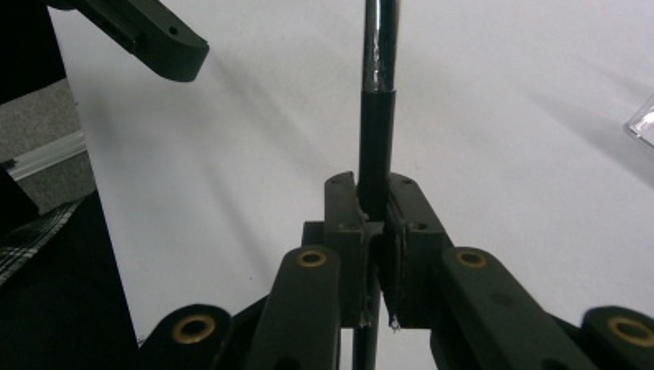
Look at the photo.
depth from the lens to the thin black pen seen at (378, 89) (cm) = 8.1
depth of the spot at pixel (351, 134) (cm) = 24.5
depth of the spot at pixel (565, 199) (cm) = 20.6
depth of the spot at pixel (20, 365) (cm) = 20.2
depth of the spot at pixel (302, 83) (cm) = 27.7
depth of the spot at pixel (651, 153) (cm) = 21.9
